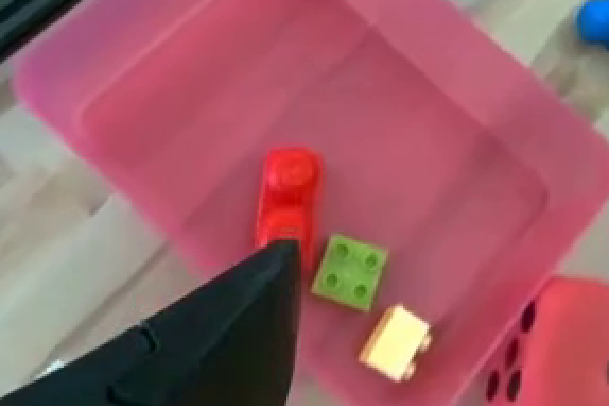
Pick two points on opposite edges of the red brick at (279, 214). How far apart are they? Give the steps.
Actual size ≈ 3.0 cm
Opposite edges: (257, 212), (314, 217)
Size in the image = √((314 - 257)² + (217 - 212)²) = 57 px
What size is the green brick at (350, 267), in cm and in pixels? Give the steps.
Actual size ≈ 3.4 cm
Opposite edges: (339, 303), (360, 240)
Size in the image = √((360 - 339)² + (303 - 240)²) = 66 px
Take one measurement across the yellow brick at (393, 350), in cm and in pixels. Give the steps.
Actual size ≈ 3.3 cm
Opposite edges: (380, 373), (415, 314)
Size in the image = √((415 - 380)² + (373 - 314)²) = 69 px
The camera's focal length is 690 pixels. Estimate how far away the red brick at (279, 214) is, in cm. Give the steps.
Distance from the camera = focal length × actual size / size in the image = 690 × 3.0 / 57 = 36.3 cm
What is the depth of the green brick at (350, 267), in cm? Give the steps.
Distance from the camera = focal length × actual size / size in the image = 690 × 3.4 / 66 = 35.5 cm
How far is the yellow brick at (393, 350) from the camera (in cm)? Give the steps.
Distance from the camera = focal length × actual size / size in the image = 690 × 3.3 / 69 = 33.0 cm
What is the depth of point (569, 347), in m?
0.315
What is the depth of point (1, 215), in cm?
35.3
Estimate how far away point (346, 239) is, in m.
0.364
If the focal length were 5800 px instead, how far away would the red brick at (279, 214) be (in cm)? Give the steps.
Distance from the camera = focal length × actual size / size in the image = 5800 × 3.0 / 57 = 305.3 cm
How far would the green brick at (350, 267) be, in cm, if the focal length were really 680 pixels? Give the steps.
Distance from the camera = focal length × actual size / size in the image = 680 × 3.4 / 66 = 35.0 cm
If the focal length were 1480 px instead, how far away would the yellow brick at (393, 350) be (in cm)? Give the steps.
Distance from the camera = focal length × actual size / size in the image = 1480 × 3.3 / 69 = 70.8 cm
